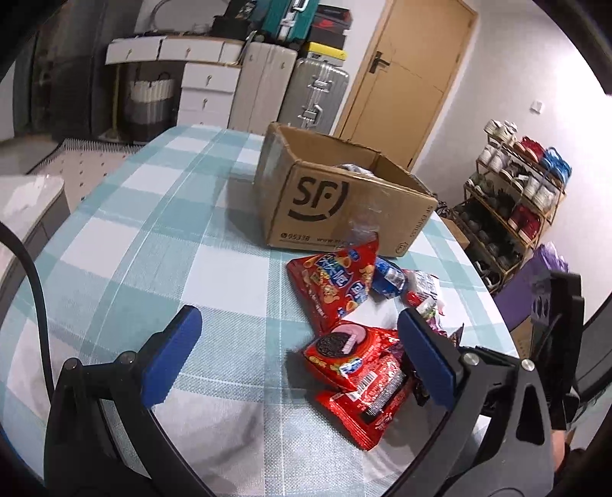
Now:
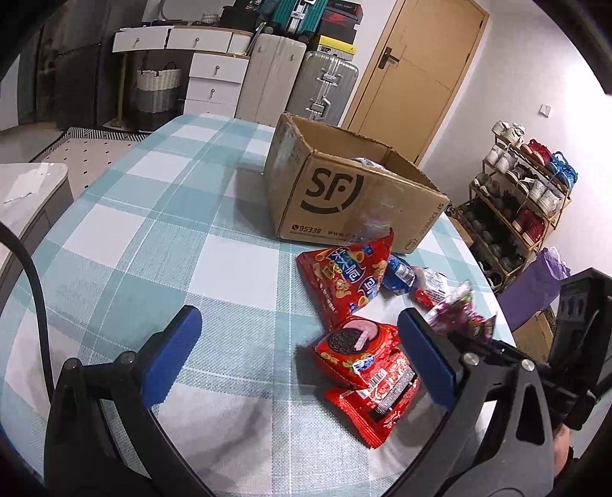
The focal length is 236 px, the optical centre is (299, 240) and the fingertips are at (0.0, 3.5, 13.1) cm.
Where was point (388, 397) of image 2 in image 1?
[379, 399]
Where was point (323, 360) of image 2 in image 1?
[312, 364]
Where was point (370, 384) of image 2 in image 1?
[359, 387]
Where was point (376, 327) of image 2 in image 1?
[364, 331]
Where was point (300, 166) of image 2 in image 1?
[285, 175]
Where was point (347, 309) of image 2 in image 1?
[335, 314]
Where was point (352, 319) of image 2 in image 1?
[340, 323]
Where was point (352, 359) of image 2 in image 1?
[339, 362]
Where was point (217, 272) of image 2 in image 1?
[209, 280]
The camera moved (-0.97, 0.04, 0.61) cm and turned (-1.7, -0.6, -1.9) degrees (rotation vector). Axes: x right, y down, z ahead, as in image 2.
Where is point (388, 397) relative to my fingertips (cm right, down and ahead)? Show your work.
In image 1: (379, 399)
Lens distortion: too large to triangulate
Depth by eye ≈ 14.8 cm
Right of the camera ≈ 7.1 cm
Down from the camera ≈ 12.5 cm
From the fingertips = (right, down, depth) − fingertips = (7.1, 12.5, 14.8) − (0.0, 3.5, 13.1) = (7.1, 9.0, 1.7) cm
If I closed now, would that point be between the fingertips? no
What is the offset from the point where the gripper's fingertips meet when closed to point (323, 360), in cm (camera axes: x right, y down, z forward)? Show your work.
In image 1: (312, 364)
Lens distortion: too large to triangulate
Depth by eye ≈ 16.6 cm
Right of the camera ≈ 1.9 cm
Down from the camera ≈ 9.3 cm
From the fingertips = (right, down, depth) − fingertips = (1.9, 9.3, 16.6) − (0.0, 3.5, 13.1) = (1.9, 5.8, 3.5) cm
If I closed now, would that point be between the fingertips? no
